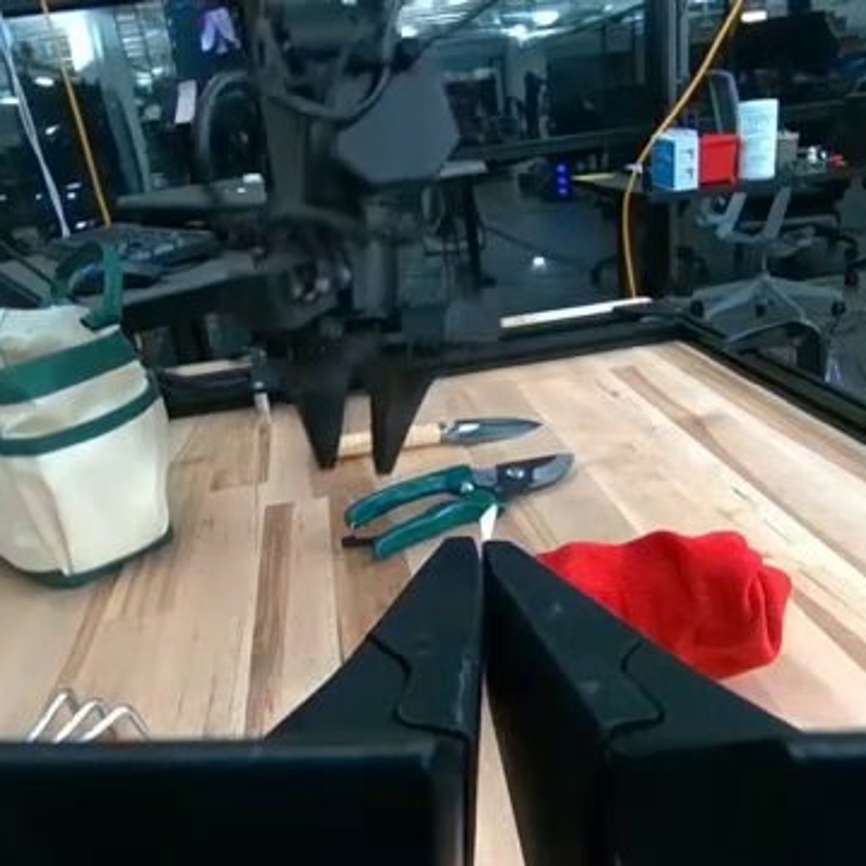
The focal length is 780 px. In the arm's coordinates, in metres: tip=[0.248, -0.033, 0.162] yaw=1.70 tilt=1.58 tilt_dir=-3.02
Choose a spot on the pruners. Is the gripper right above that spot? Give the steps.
Pruners: at (439, 501)
Spot straight below the gripper: below the picture
Offset right in the picture ≈ -0.015 m
Offset up in the picture ≈ 0.382 m
Picture right, in the arm's axes = (cos(yaw), sin(yaw)) = (cos(1.70), sin(1.70)) = (-0.129, 0.992)
Picture up, in the arm's axes = (-sin(yaw), cos(yaw)) = (-0.992, -0.129)
Move = offset right * picture right + offset up * picture up = -0.015 * (-0.129, 0.992) + 0.382 * (-0.992, -0.129) = (-0.377, -0.064) m
Target = tip + move = (0.248, -0.033) + (-0.377, -0.064) = (-0.129, -0.097) m
Distance to move = sqrt((-0.377)^2 + (-0.064)^2) = 0.382 m
Lined up (within 0.02 m)? 0.382 >= 0.02, so no
